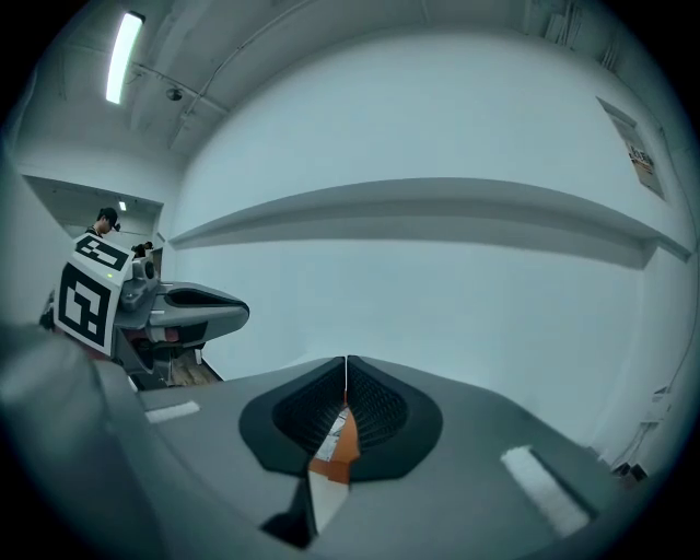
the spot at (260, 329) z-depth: 36.0 inches
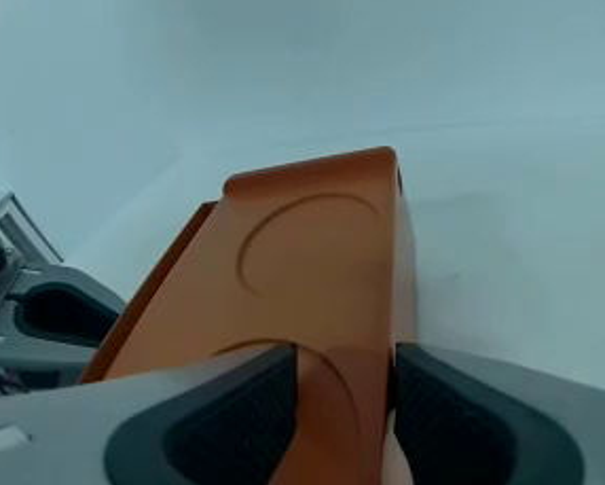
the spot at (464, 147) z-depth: 13.1 inches
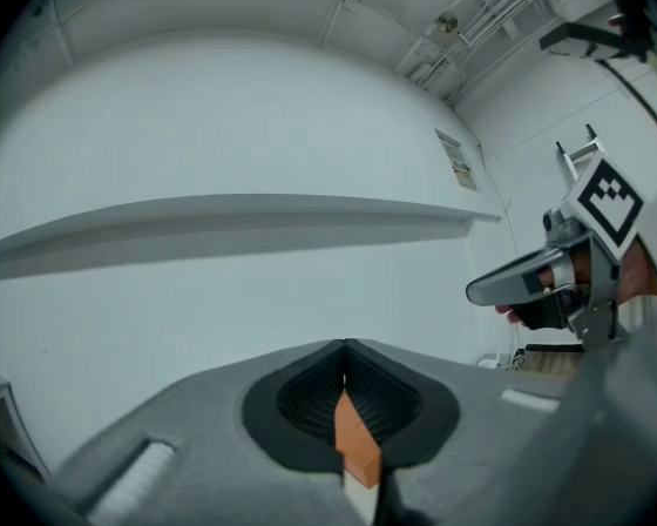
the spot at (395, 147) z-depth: 32.1 inches
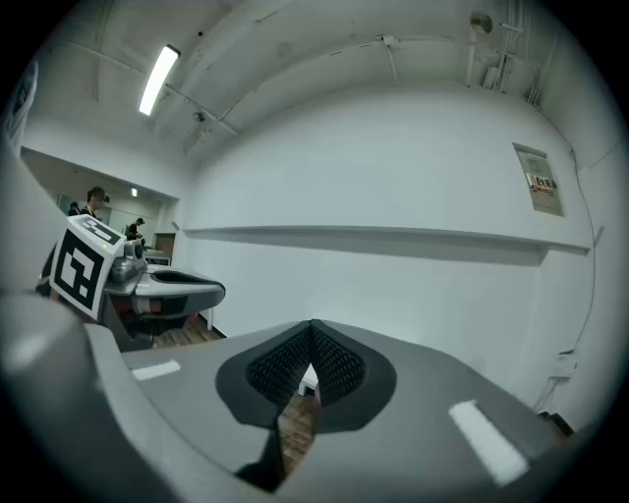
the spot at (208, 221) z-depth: 73.2 inches
